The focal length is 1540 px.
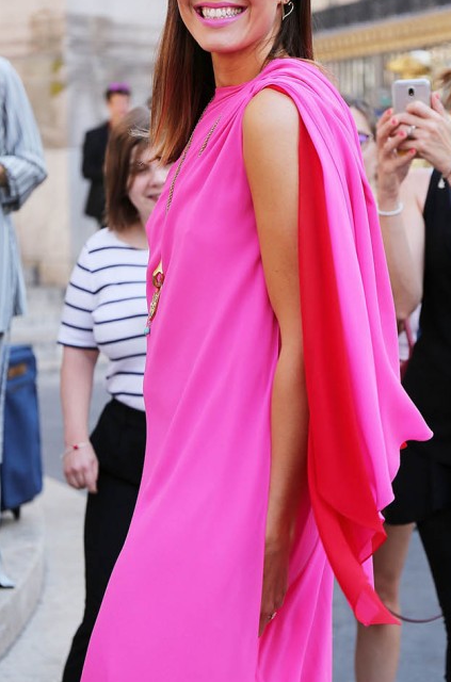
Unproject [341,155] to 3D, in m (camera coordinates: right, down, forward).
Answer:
(0.19, -0.30, 2.45)

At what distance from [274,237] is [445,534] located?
62.8 inches

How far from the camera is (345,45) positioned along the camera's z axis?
57868mm

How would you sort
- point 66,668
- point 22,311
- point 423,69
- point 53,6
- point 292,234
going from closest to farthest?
point 292,234
point 66,668
point 22,311
point 423,69
point 53,6

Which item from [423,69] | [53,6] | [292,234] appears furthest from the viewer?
[53,6]

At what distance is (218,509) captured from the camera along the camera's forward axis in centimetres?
243

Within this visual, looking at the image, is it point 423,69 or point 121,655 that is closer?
point 121,655

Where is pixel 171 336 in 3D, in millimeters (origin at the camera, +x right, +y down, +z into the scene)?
(-89, -8, 2532)

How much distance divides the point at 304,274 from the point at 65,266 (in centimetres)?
908

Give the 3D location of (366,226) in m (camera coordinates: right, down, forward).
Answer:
(0.23, -0.19, 2.51)

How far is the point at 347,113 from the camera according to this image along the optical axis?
2.53m

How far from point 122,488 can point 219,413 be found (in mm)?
1433

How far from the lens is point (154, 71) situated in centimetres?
277

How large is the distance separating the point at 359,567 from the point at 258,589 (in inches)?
6.6

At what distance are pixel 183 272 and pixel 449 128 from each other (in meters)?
1.27

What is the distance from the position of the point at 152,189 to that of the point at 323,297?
1580 millimetres

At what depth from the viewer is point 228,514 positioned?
7.96 ft

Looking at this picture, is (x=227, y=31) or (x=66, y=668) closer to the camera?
(x=227, y=31)

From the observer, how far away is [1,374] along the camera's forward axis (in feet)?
17.9

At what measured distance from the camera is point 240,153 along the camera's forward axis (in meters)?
2.44

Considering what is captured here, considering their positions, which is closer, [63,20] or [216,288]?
[216,288]

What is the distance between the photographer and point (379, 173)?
3613mm

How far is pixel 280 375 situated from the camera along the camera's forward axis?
7.97 ft
